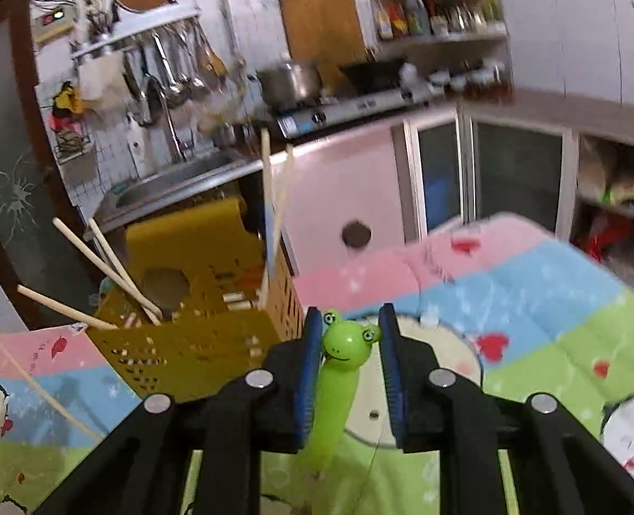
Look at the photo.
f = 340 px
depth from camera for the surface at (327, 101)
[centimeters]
122.7

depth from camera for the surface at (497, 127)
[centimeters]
117.5

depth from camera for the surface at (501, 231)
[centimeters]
38.2

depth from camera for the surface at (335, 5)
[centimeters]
140.0

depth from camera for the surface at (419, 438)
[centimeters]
6.5

